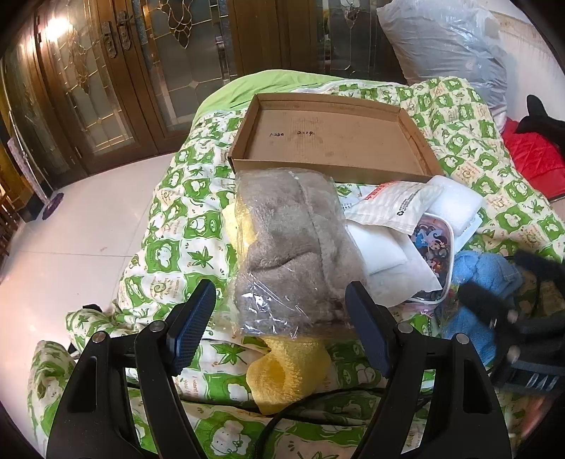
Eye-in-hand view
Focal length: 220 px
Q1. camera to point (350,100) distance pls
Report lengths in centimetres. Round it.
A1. From the viewpoint of this photo, point (350,100) is 35 cm away.

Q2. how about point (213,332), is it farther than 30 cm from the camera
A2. no

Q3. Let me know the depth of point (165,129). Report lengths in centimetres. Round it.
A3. Point (165,129) has a depth from the camera of 112 cm.

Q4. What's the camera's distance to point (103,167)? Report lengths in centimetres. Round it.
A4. From where the picture was taken, point (103,167) is about 124 cm away.

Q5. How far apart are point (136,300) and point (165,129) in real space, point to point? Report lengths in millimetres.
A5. Point (136,300) and point (165,129) sit about 1296 mm from each other.

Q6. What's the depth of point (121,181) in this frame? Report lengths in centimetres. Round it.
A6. The estimated depth of point (121,181) from the camera is 113 cm.

